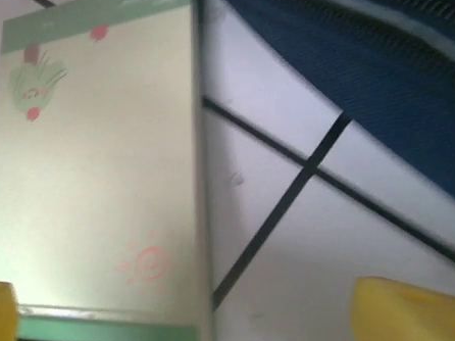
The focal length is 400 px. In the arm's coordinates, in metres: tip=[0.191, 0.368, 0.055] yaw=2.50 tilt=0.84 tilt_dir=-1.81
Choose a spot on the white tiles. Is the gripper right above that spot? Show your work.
White tiles: at (338, 239)
Going straight down, the gripper lands at: (236, 292)
Gap right in the picture ≈ 0.033 m
Gap up in the picture ≈ 0.016 m
Picture right, in the arm's axes = (cos(yaw), sin(yaw)) = (cos(2.50), sin(2.50)) = (-0.801, 0.598)
Picture up, in the arm's axes = (-sin(yaw), cos(yaw)) = (-0.598, -0.801)
Move = gap right × picture right + gap up × picture up = 0.033 × (-0.801, 0.598) + 0.016 × (-0.598, -0.801) = (-0.036, 0.007) m
New position = tip + move = (0.191, 0.368) + (-0.036, 0.007) = (0.155, 0.375) m
Distance to move = √((-0.036)² + 0.007²) = 0.037 m
Lined up (within 0.02 m)? 0.037 ≥ 0.02, so no
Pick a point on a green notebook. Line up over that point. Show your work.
Green notebook: at (103, 179)
Going straight down, the gripper lands at: (236, 292)
Gap right in the picture ≈ -0.041 m
Gap up in the picture ≈ 0.039 m
Picture right, in the arm's axes = (cos(yaw), sin(yaw)) = (cos(2.50), sin(2.50)) = (-0.801, 0.598)
Picture up, in the arm's axes = (-sin(yaw), cos(yaw)) = (-0.598, -0.801)
Move = gap right × picture right + gap up × picture up = -0.041 × (-0.801, 0.598) + 0.039 × (-0.598, -0.801) = (0.010, -0.056) m
New position = tip + move = (0.191, 0.368) + (0.010, -0.056) = (0.201, 0.312) m
Distance to move = √(0.010² + (-0.056)²) = 0.057 m
Lined up to begin with (within 0.02 m)? 0.057 ≥ 0.02, so no
